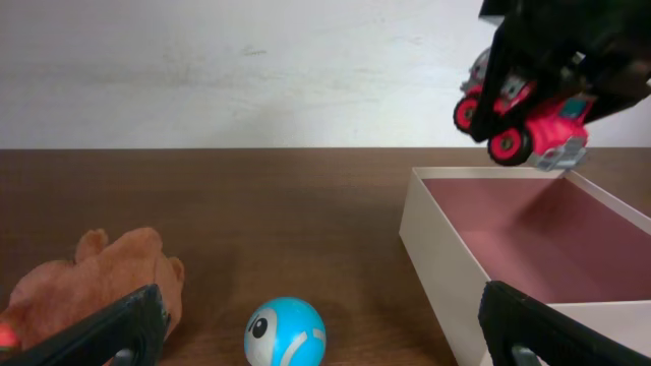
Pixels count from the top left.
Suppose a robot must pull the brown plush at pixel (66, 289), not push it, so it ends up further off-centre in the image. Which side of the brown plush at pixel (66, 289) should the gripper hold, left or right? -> Left
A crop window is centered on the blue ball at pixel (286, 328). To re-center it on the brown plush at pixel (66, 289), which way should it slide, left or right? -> Left
